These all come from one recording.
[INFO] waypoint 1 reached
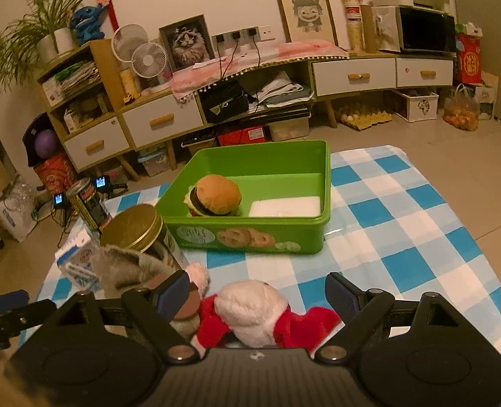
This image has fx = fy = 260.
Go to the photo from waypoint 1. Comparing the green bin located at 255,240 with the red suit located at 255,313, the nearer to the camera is the red suit.
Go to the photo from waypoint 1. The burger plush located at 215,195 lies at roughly 357 mm from the camera.
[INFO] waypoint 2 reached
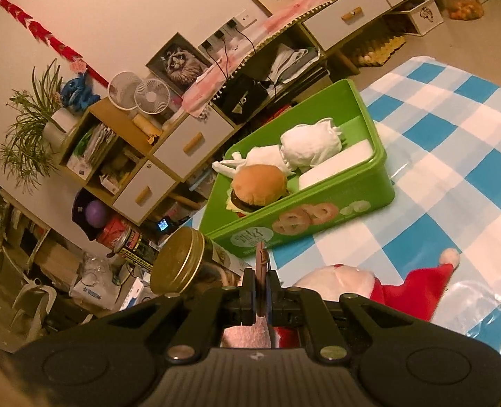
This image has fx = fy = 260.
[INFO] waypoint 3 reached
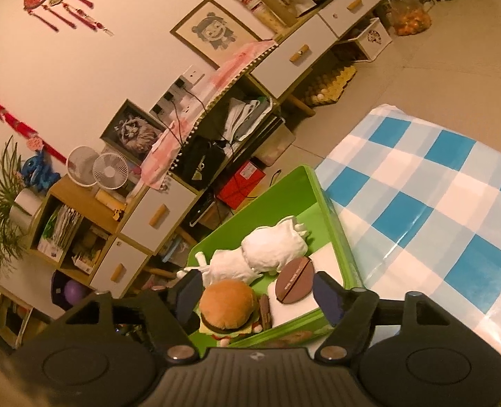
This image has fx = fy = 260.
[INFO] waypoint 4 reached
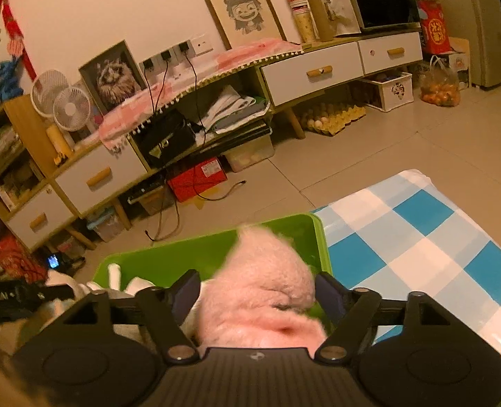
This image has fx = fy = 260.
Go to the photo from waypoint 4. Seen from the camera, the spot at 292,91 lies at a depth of 948 mm.
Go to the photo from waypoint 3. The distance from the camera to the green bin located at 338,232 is 245 mm.
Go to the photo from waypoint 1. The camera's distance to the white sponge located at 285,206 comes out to 349 mm.
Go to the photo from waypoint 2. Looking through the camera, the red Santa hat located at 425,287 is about 137 mm away.
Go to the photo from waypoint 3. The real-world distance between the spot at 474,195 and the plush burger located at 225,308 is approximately 298 mm.
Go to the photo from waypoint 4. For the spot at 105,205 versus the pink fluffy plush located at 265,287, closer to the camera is the pink fluffy plush located at 265,287.
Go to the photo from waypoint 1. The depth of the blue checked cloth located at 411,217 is 324 mm.
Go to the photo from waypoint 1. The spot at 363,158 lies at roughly 470 mm from the camera.
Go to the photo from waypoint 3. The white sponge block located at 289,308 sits 249 mm from the camera.
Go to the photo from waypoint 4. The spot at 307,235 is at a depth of 221 mm.
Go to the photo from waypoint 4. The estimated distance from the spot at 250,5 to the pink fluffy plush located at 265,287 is 1281 mm.
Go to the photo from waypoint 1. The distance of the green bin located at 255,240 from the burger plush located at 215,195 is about 86 mm.
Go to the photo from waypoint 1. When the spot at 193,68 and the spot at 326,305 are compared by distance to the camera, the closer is the spot at 326,305.
